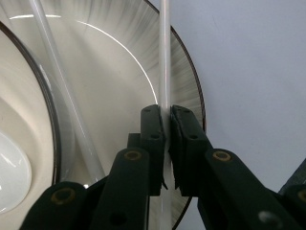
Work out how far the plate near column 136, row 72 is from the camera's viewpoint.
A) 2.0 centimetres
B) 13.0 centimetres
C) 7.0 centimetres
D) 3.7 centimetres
B) 13.0 centimetres
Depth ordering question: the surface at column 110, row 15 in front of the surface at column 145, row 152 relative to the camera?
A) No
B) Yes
A) No
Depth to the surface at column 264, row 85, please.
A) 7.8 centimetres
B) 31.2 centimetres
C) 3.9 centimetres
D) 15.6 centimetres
D) 15.6 centimetres
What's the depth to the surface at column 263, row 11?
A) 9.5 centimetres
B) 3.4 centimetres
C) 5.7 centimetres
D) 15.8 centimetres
D) 15.8 centimetres
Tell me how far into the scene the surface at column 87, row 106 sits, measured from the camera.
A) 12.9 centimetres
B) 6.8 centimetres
A) 12.9 centimetres
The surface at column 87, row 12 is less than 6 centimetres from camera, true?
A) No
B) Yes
A) No
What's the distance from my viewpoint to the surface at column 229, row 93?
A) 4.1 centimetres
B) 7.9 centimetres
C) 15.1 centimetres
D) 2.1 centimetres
C) 15.1 centimetres
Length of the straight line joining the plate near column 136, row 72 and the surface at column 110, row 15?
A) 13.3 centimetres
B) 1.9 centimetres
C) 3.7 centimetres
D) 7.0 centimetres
C) 3.7 centimetres
